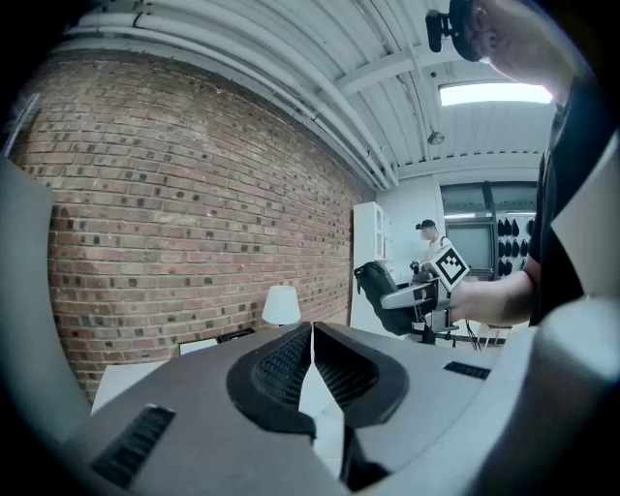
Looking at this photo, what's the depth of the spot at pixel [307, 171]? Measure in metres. About 1.228 m from the camera.
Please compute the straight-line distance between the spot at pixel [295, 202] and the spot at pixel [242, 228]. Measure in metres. Approximately 0.485 m.
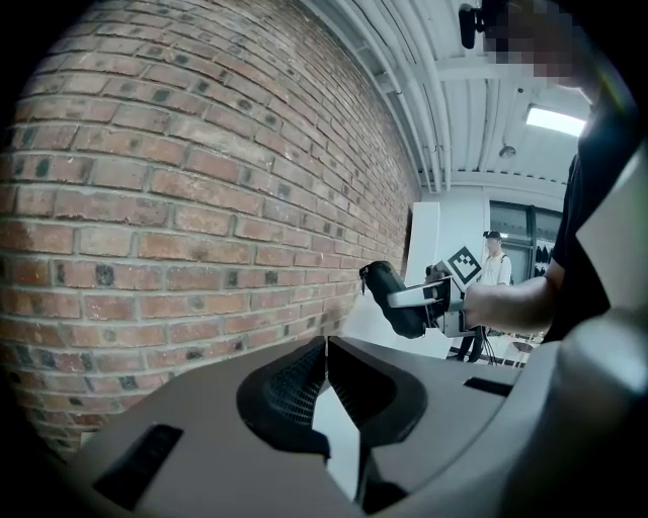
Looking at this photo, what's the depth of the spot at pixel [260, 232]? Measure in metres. About 0.359 m from the camera.
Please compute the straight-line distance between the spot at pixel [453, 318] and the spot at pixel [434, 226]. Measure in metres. Approximately 1.474 m.
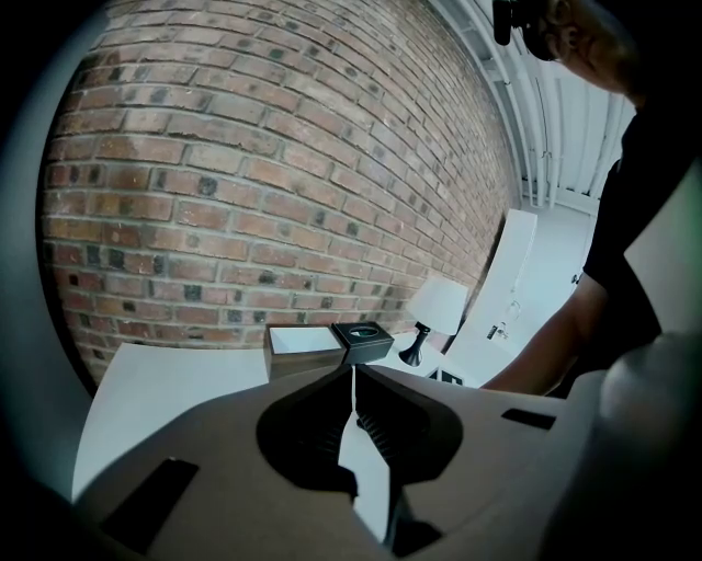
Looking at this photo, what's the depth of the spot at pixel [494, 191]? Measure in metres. About 0.925 m from the camera.
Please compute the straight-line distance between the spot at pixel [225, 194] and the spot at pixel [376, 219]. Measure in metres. Approximately 0.405 m.
